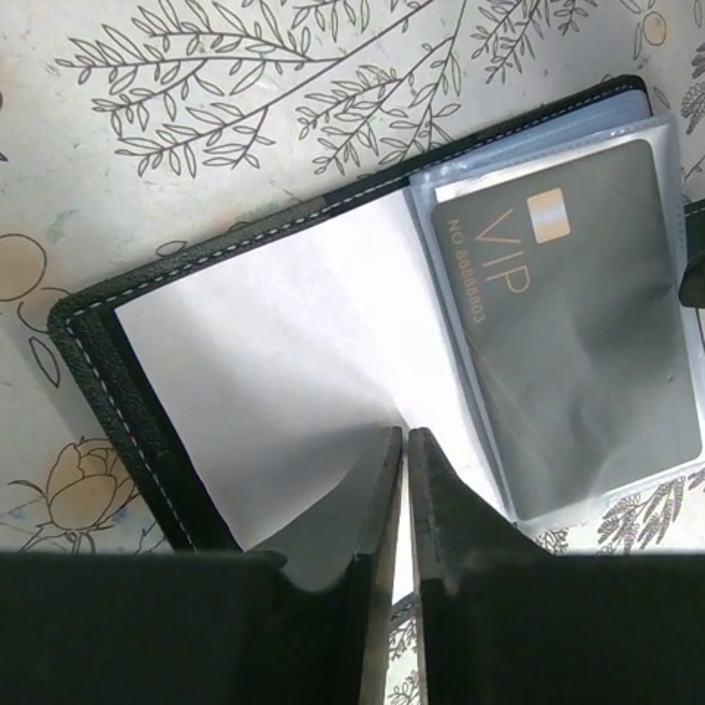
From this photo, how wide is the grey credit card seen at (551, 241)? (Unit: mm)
55
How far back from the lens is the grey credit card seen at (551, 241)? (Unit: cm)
14.7
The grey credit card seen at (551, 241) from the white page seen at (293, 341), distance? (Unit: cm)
6.4
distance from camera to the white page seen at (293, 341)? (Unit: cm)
13.7
